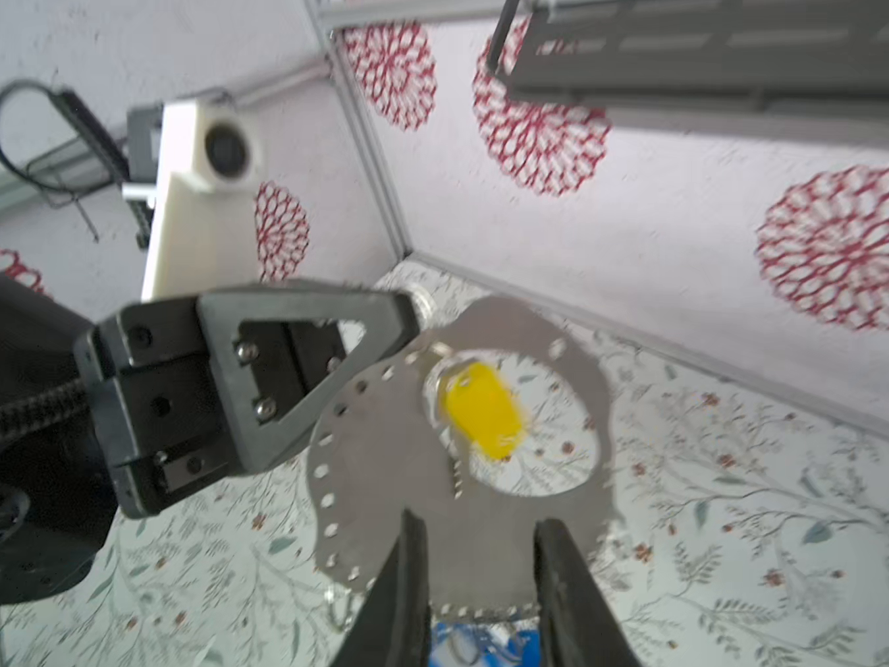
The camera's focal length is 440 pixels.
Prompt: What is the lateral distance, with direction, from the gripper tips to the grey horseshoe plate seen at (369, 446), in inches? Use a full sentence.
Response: Relative to the jaws, the side-to-side position of the grey horseshoe plate seen at (369, 446) is 1.4 in left.

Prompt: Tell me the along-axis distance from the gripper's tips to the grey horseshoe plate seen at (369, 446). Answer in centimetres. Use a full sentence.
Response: The fingertips would draw even with the grey horseshoe plate seen at (369, 446) after a forward move of 4.1 cm.

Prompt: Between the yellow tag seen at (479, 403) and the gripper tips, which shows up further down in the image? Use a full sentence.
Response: The gripper tips are further down in the image.

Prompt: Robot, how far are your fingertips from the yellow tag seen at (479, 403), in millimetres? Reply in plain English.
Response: Straight-line range from the fingertips to the yellow tag seen at (479, 403): 61 mm.

